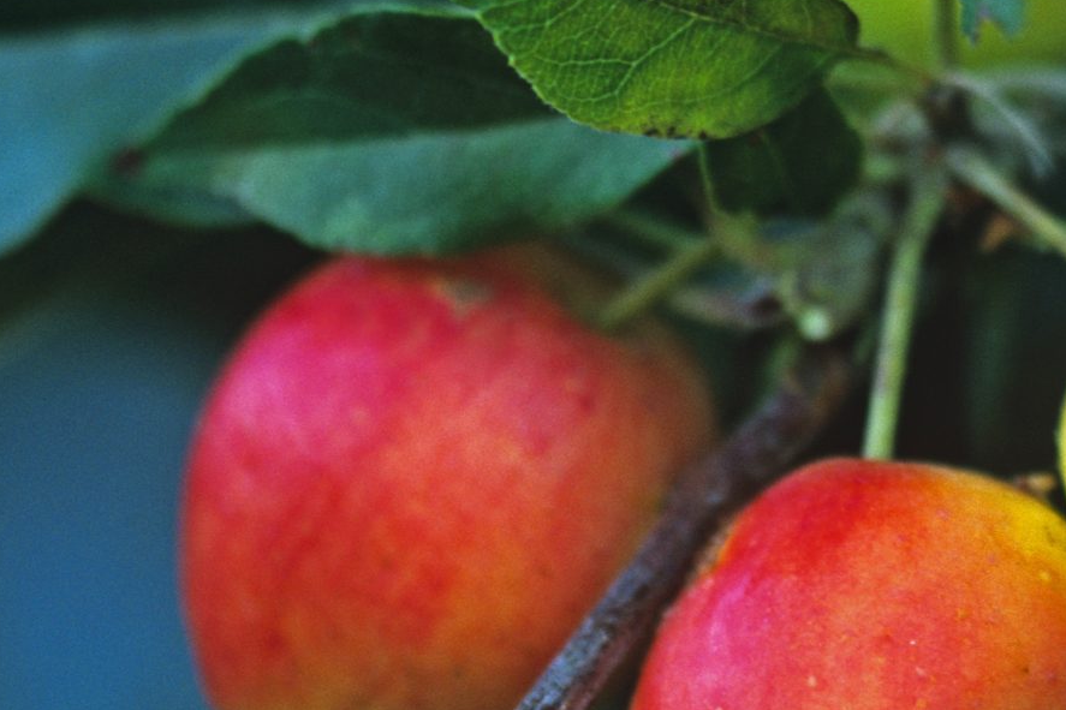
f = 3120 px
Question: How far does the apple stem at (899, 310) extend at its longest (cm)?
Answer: Approx. 1.9 cm.

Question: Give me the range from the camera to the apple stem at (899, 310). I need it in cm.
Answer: Approx. 19.9 cm.

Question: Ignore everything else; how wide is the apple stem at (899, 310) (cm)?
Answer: Approx. 0.2 cm.

